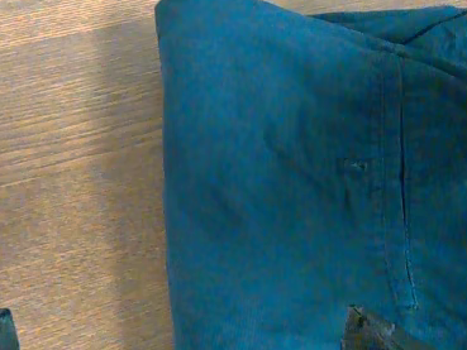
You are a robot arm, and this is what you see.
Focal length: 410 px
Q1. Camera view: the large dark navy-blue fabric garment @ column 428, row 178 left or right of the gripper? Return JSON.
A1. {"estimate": "right"}

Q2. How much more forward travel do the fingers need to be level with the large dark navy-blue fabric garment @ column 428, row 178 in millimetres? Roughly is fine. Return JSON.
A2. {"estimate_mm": 151}

